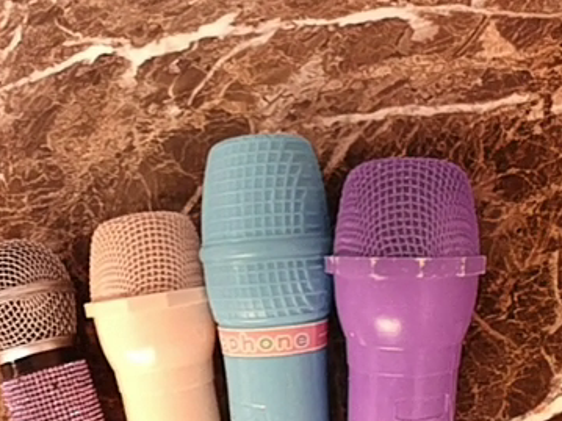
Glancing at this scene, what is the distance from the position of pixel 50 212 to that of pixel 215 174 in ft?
0.392

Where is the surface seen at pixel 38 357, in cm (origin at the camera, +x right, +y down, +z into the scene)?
(-9.9, 6.0, 19.8)

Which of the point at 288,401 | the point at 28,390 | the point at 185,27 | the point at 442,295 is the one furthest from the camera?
the point at 185,27

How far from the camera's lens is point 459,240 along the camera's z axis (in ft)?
0.476

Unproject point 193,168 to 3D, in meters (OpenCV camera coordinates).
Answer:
(-0.037, -0.018, 0.223)

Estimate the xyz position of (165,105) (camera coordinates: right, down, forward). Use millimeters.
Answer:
(-51, -46, 231)

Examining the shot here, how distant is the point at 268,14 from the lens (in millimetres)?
219

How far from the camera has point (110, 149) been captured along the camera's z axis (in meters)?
0.239

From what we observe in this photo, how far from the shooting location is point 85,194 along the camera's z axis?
241mm

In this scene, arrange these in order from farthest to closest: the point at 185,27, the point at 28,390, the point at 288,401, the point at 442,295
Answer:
the point at 185,27, the point at 28,390, the point at 288,401, the point at 442,295

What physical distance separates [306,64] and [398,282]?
0.346 ft

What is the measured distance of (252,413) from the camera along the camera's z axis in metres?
0.165

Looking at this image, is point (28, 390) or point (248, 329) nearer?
point (248, 329)

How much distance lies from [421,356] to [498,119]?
92 mm

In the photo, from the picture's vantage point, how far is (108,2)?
0.826 ft

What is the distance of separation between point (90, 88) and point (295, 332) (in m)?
0.162

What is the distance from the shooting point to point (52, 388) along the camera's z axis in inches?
7.61

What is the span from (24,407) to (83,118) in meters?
0.137

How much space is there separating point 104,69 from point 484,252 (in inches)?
7.50

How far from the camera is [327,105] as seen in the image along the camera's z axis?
0.673 feet

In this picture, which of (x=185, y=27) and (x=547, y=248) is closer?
(x=547, y=248)

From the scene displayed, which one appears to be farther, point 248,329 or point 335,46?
point 335,46

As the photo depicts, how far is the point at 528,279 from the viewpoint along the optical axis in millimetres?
173
